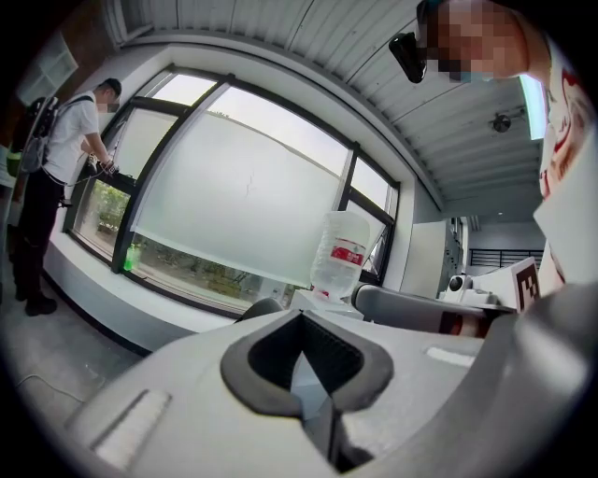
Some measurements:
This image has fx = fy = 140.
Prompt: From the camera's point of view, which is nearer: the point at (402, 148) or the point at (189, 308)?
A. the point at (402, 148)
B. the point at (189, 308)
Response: B

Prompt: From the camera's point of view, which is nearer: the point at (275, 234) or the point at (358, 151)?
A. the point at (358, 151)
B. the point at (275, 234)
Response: B

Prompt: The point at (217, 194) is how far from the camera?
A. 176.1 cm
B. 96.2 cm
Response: B

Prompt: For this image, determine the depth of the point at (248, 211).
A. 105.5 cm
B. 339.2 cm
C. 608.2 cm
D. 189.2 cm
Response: A

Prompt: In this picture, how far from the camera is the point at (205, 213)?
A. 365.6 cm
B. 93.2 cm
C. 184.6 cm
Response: B

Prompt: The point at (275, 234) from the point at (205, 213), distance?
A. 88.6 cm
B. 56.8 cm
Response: B

